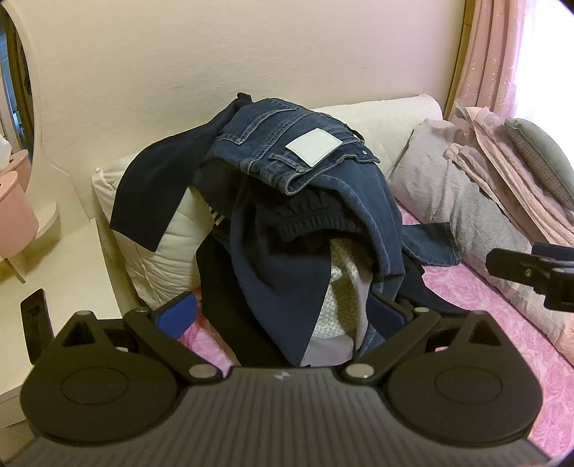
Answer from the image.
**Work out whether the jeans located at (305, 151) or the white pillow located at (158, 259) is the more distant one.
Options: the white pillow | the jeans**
the white pillow

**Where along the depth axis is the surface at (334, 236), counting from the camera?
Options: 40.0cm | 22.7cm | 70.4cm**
40.0cm

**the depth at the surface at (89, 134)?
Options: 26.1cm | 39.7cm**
39.7cm

